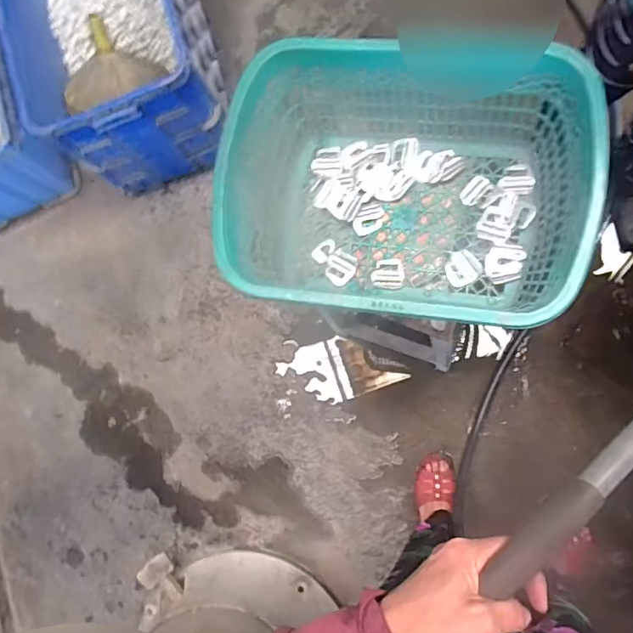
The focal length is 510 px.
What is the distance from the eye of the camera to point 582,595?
121.5 centimetres

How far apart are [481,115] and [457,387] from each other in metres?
0.78

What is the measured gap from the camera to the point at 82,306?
159.0 centimetres

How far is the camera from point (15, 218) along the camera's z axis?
64.06 inches

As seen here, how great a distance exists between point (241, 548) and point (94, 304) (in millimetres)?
845

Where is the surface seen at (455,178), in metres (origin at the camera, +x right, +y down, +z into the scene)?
(0.212, -0.205, 0.767)

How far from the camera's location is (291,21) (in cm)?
158.3

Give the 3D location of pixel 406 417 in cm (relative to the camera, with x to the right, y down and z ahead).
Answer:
(24.6, 27.6, 134.3)

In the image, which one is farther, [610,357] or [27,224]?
[27,224]

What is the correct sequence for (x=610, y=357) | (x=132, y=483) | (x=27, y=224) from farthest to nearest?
(x=27, y=224) > (x=132, y=483) > (x=610, y=357)

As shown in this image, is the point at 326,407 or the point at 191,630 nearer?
the point at 191,630

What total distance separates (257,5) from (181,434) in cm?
132.4

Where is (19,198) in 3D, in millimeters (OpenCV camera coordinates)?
(-856, -336, 1544)

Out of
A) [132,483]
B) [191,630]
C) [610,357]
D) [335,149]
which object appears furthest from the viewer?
[132,483]

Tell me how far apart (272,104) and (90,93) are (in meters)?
0.90

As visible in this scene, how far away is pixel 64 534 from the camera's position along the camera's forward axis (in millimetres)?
1495

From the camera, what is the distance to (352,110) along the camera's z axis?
0.78 meters

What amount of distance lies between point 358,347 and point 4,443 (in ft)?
3.67

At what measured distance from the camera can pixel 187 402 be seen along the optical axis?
1.47m

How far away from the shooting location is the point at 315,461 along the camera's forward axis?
4.497ft

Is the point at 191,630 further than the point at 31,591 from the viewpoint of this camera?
No

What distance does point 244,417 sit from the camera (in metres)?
1.44

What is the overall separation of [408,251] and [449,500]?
74.4cm
